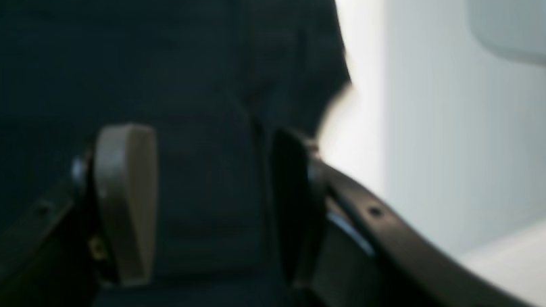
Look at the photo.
How far away from the viewer does the point at (416, 195) sit? (in inches)
Approximately 9.9 inches.
does the point at (131, 19) exceed 4 inches in distance from the camera
yes
I want to know how far the point at (163, 100) is from the point at (455, 234). (in inches)
I get 8.0 inches.
